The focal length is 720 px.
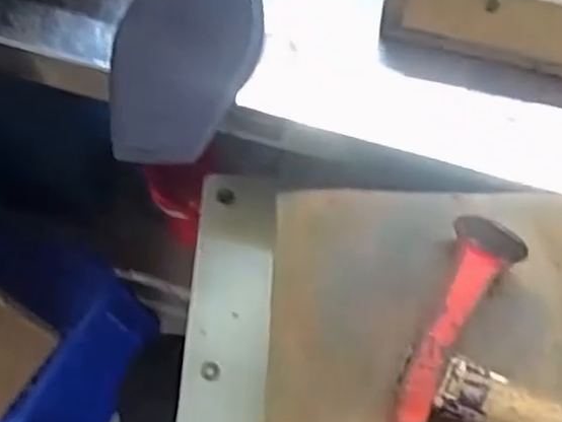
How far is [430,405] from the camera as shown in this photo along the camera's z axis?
316 mm

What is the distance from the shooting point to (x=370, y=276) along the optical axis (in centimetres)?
36.3

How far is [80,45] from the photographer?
454mm

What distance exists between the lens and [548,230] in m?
0.37

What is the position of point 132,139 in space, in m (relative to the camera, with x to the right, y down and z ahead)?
(-0.087, -0.042, 0.428)

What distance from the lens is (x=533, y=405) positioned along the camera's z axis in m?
0.32

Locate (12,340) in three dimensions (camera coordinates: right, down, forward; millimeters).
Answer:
(-287, 139, 786)

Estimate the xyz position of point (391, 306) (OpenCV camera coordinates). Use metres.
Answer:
(0.055, 0.048, 0.359)

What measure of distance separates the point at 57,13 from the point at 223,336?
23.7cm

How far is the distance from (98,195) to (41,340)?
0.20 metres

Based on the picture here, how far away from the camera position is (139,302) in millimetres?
1021

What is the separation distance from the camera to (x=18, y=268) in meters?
0.91

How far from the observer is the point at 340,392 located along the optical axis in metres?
0.35

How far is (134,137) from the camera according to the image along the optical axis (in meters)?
0.43
